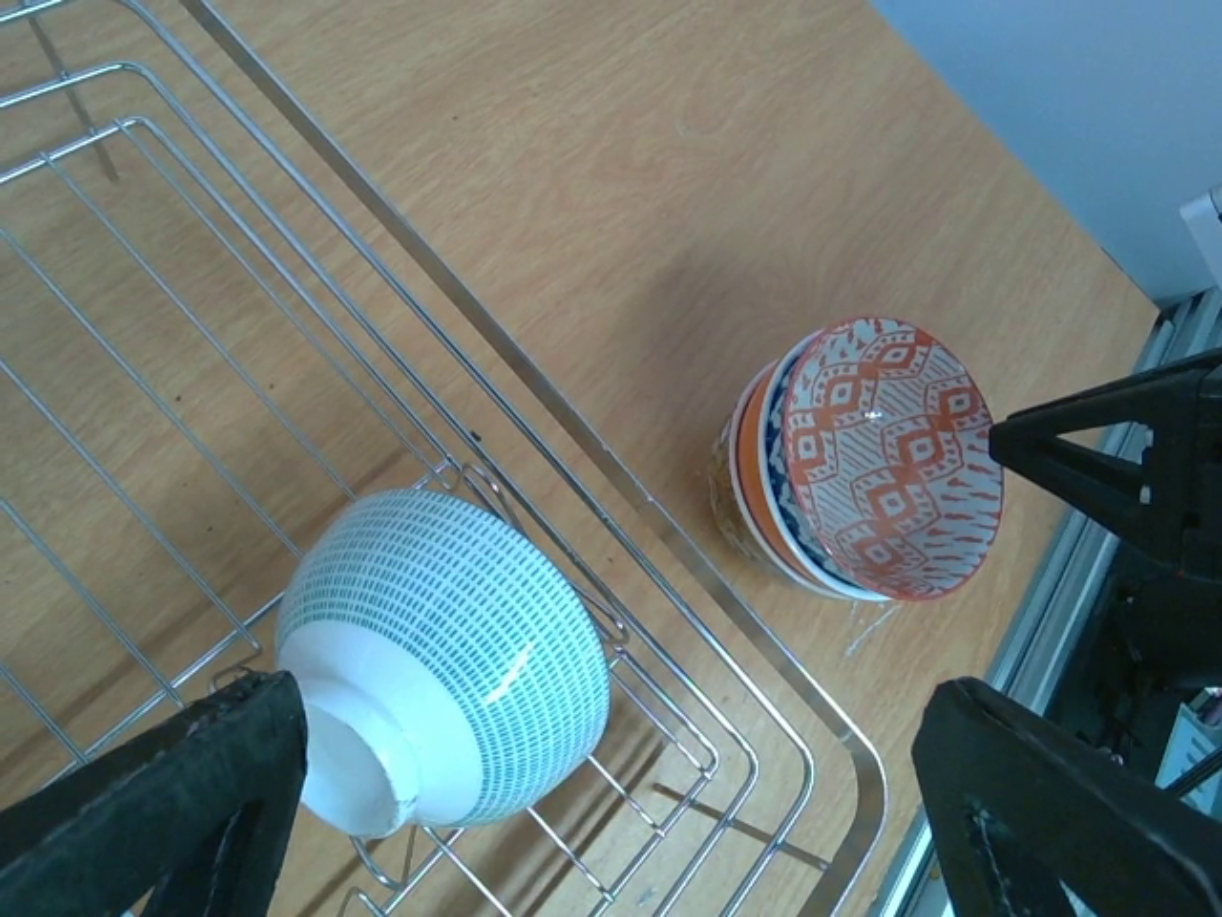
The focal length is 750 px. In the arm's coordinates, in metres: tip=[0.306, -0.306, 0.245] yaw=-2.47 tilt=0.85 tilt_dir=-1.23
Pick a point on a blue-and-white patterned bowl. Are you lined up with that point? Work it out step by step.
Blue-and-white patterned bowl: at (440, 644)
Where the gripper would land, going straight down: (459, 711)
Offset right in the picture ≈ -0.008 m
Offset up in the picture ≈ 0.016 m
Picture right, in the arm's axes = (cos(yaw), sin(yaw)) = (cos(-2.47), sin(-2.47)) = (-0.783, -0.622)
Picture up, in the arm's axes = (-sin(yaw), cos(yaw)) = (0.622, -0.783)
Move = offset right · picture right + offset up · picture up = -0.008 · (-0.783, -0.622) + 0.016 · (0.622, -0.783) = (0.016, -0.008) m
New position = tip + move = (0.306, -0.306) + (0.016, -0.008) = (0.322, -0.314) m
Length of the move = √(0.016² + (-0.008)²) = 0.018 m
Lined up (within 0.02 m)? 0.018 < 0.02, so yes
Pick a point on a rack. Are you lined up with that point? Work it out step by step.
Rack: at (172, 243)
Where the gripper would land, going straight down: (459, 711)
Offset right in the picture ≈ -0.121 m
Offset up in the picture ≈ 0.190 m
Picture right, in the arm's axes = (cos(yaw), sin(yaw)) = (cos(-2.47), sin(-2.47)) = (-0.783, -0.622)
Picture up, in the arm's axes = (-sin(yaw), cos(yaw)) = (0.622, -0.783)
Move = offset right · picture right + offset up · picture up = -0.121 · (-0.783, -0.622) + 0.190 · (0.622, -0.783) = (0.213, -0.074) m
New position = tip + move = (0.306, -0.306) + (0.213, -0.074) = (0.519, -0.380) m
Length of the move = √(0.213² + (-0.074)²) = 0.225 m
Lined up (within 0.02 m)? 0.225 ≥ 0.02, so no
